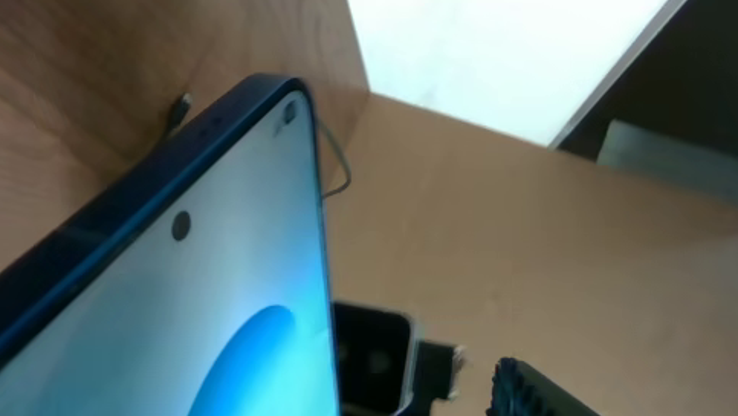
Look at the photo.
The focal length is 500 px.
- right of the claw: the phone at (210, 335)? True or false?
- false
